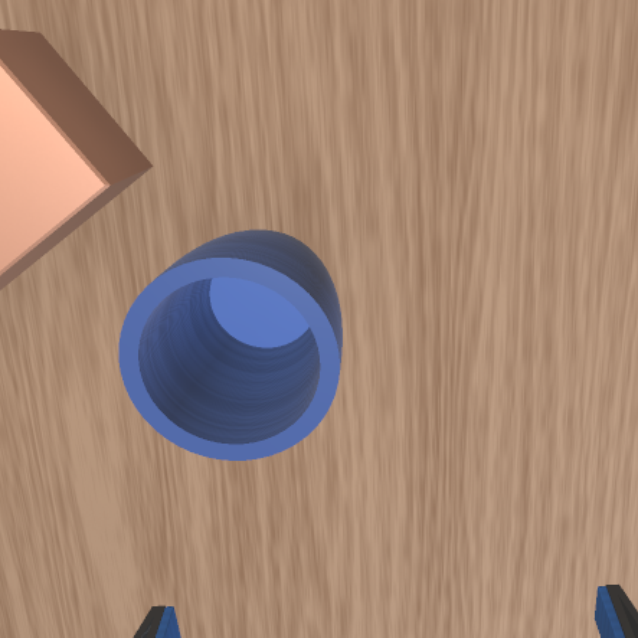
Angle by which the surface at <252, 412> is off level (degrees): 87
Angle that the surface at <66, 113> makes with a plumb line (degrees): 0
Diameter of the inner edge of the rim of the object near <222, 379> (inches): 1.7
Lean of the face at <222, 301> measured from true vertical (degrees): 90
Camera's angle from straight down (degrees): 21
